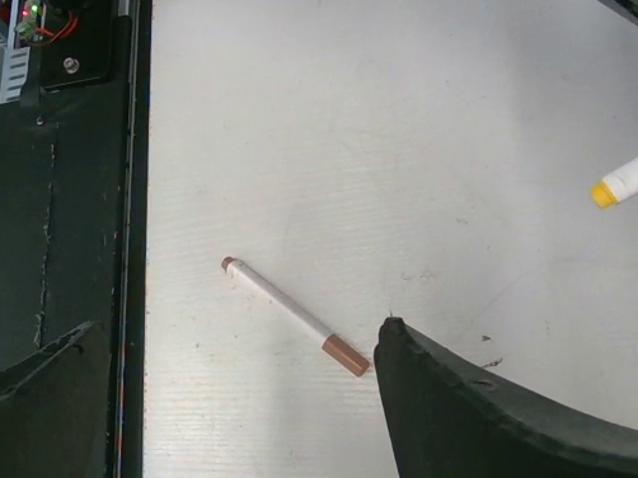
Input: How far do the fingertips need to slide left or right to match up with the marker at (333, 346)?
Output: It's 2.3 inches right.
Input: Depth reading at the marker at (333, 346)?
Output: 14.2 inches or so.
